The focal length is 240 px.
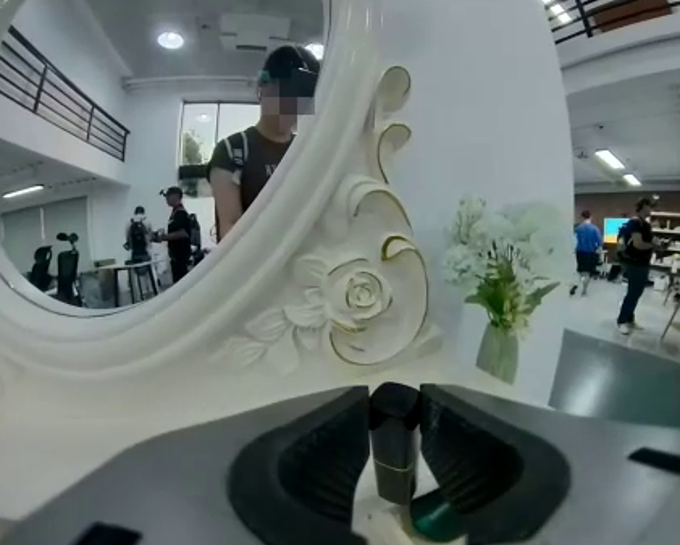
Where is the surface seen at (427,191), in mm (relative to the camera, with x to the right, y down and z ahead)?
(116, -111, 303)

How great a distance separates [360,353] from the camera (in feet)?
0.811

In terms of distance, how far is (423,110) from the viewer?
0.281 meters

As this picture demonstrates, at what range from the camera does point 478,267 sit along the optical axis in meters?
0.188

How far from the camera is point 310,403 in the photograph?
0.090 meters

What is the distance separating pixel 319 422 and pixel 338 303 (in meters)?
0.144

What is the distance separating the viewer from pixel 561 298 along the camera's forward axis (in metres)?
0.480

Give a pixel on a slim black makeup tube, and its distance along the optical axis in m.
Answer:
(391, 445), 0.100 m

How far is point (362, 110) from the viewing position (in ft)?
0.641

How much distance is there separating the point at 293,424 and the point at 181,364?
0.181m

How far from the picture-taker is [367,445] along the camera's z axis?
3.91 inches

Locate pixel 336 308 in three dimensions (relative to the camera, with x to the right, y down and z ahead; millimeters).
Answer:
(-3, 32, 216)

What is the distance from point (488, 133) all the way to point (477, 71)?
115 millimetres

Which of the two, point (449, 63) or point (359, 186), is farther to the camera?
point (449, 63)

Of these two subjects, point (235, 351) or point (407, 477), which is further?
point (235, 351)

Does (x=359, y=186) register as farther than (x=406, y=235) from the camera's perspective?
No

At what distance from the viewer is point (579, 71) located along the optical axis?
3.943ft

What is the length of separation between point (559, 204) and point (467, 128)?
1.176 feet
